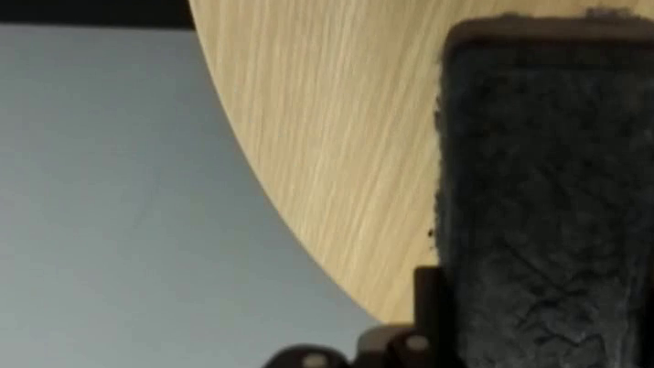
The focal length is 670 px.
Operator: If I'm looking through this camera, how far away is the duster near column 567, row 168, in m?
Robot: approx. 0.126 m
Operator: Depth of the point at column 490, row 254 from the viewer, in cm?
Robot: approx. 13.5 cm
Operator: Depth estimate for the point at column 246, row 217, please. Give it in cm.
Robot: approx. 74.6 cm
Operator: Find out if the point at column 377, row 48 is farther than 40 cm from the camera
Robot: no
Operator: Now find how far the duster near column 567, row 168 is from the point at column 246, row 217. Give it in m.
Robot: approx. 0.635 m
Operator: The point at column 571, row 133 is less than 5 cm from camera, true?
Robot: no
